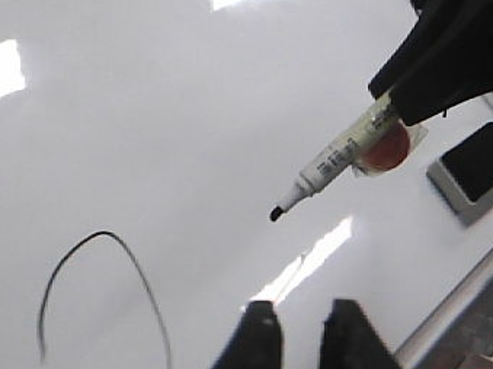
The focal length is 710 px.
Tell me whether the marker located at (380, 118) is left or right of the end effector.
right

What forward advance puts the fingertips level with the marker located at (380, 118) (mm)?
242 mm

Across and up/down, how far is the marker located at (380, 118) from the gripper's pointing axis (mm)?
right 43 mm and down 40 mm

